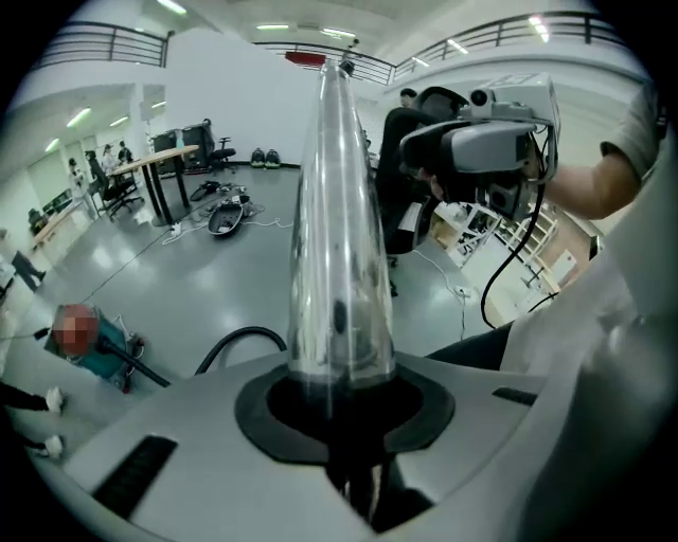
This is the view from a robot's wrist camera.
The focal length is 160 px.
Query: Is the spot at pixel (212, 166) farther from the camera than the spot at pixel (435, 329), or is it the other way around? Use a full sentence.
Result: Given the spot at pixel (212, 166) and the spot at pixel (435, 329), the farther one from the lens is the spot at pixel (212, 166).
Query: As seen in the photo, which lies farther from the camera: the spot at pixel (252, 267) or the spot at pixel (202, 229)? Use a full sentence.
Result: Out of the spot at pixel (252, 267) and the spot at pixel (202, 229), the one further from the camera is the spot at pixel (202, 229).
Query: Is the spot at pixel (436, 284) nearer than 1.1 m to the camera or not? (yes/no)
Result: no
